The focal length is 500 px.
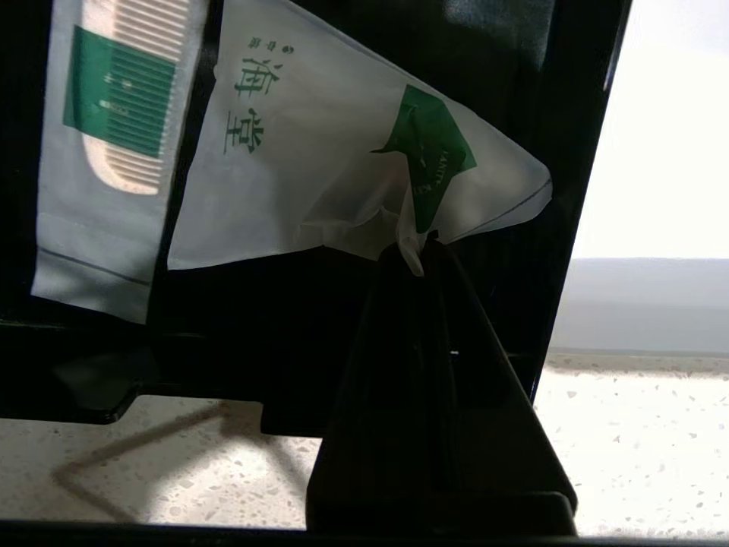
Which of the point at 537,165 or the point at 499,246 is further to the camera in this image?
the point at 499,246

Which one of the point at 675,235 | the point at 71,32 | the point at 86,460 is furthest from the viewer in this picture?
the point at 86,460

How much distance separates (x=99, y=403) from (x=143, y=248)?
0.050 metres

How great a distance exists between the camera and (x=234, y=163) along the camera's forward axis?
0.148 meters

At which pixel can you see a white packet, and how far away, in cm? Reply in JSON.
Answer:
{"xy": [314, 153], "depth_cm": 14.2}

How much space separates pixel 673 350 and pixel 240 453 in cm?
18.5

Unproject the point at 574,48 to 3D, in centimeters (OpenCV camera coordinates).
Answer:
(5.8, -6.2, 13.5)

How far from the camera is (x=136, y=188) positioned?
0.501 feet

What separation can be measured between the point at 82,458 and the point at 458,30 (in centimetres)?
22.4

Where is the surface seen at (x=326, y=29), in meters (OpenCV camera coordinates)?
(-0.010, -0.065, 0.132)

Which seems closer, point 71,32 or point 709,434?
point 71,32

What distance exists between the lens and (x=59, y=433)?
0.692 feet

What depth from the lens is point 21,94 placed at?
148 mm

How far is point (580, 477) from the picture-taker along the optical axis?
20.9 cm

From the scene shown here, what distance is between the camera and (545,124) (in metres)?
0.143

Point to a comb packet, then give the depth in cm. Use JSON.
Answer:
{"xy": [110, 153], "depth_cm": 14.8}

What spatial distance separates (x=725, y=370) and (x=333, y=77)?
0.190 m

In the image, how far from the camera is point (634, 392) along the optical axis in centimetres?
19.5

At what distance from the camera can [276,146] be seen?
0.143 meters
